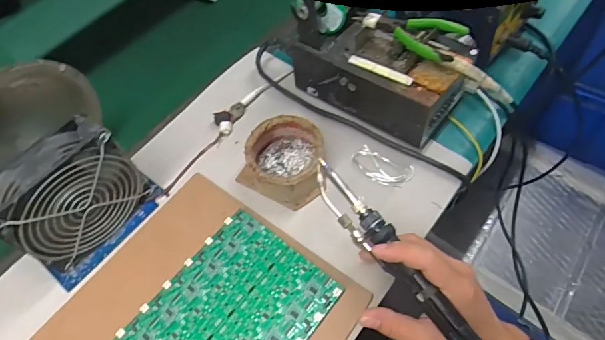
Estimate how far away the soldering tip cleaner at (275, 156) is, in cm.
45.1
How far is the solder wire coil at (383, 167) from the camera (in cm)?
44.8
